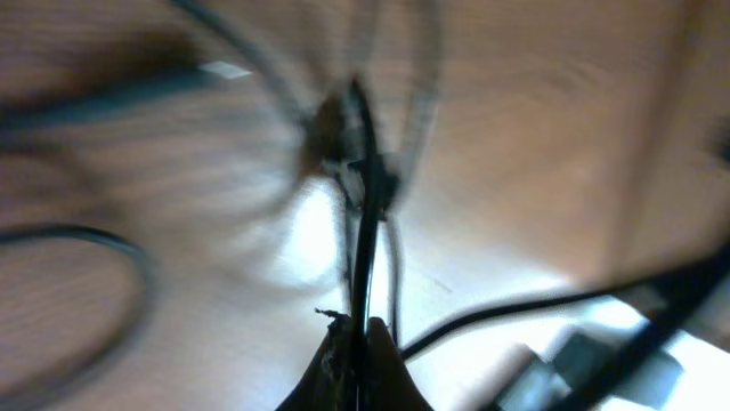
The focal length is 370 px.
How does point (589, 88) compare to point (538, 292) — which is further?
point (538, 292)

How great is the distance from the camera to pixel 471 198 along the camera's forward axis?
0.744 feet

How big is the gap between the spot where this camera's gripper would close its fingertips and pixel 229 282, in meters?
0.062

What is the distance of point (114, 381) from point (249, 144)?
8.7cm

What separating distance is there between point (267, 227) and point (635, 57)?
385mm

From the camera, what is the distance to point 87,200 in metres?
0.097

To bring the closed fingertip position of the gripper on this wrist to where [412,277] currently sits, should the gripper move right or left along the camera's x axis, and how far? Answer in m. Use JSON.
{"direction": "right", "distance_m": 0.028}

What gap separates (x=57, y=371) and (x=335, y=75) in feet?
0.415

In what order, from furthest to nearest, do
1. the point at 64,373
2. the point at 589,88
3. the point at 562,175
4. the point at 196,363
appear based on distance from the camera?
the point at 562,175
the point at 589,88
the point at 196,363
the point at 64,373

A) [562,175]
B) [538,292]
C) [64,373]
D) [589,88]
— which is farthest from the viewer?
[538,292]

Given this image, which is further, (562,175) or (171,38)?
(562,175)

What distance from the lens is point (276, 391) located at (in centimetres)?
16.8

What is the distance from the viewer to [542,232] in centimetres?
32.6

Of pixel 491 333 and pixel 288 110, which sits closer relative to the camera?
pixel 288 110

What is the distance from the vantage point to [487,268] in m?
0.275

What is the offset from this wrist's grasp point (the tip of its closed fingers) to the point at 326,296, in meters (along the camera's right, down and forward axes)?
(-0.017, 0.007, 0.074)

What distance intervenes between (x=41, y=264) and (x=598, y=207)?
0.475 metres

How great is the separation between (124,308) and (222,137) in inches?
2.37

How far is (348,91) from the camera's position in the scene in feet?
0.463

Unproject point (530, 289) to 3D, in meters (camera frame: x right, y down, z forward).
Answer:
(0.159, 0.080, 0.355)

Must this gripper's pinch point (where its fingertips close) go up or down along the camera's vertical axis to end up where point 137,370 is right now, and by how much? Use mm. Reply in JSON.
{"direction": "down", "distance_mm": 20}

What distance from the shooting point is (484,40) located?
186mm

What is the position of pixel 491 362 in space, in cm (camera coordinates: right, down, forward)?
(11.8, 14.7, 34.7)

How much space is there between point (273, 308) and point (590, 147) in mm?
324

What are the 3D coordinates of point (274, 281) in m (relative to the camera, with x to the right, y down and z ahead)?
(-0.036, 0.030, 0.147)

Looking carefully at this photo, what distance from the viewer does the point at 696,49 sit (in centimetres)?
48.5

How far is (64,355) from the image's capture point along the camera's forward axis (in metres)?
0.105
